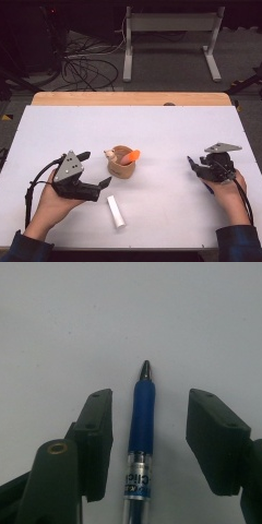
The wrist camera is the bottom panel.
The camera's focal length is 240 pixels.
(1) Given point (216, 453) and the table located at (247, 328), return the one closer to the camera.
A: point (216, 453) B: the table located at (247, 328)
Solution: A
(2) Given point (14, 473) and point (1, 397), return the one closer to the camera.
A: point (14, 473) B: point (1, 397)
Solution: A
(3) Given the blue pen located at (141, 426) and point (38, 355), return the one closer to the camera.
A: point (38, 355) B: the blue pen located at (141, 426)
Solution: B
(4) Given point (90, 489) and point (230, 315), return the one closer to the camera.
A: point (90, 489) B: point (230, 315)
Solution: A
